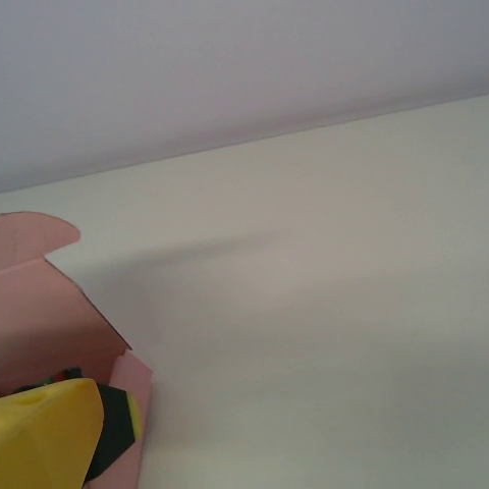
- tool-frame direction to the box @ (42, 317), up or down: Down.
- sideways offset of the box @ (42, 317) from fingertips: Left 195 mm.
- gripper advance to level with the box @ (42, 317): 174 mm.
